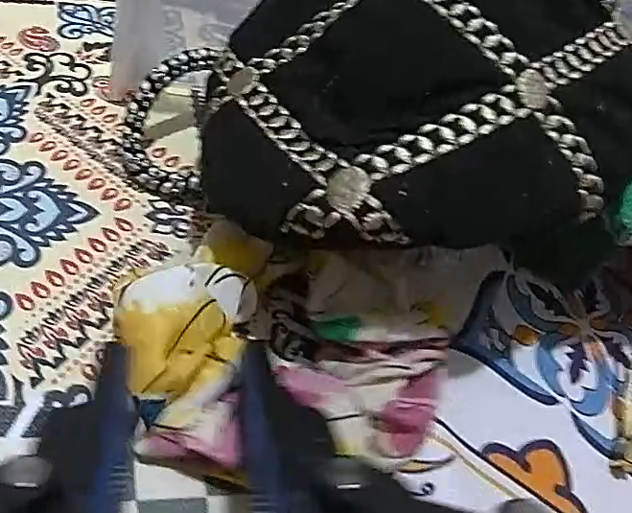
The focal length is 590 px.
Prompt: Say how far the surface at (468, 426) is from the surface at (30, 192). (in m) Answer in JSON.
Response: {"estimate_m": 0.138}

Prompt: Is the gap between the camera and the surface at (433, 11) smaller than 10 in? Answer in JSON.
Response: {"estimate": true}

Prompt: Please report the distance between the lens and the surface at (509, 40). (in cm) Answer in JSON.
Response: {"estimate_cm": 12.3}

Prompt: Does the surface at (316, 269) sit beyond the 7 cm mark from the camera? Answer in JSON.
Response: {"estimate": true}

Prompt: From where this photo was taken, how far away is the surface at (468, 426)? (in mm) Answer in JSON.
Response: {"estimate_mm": 155}

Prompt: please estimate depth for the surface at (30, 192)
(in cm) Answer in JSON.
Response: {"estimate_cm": 14.9}

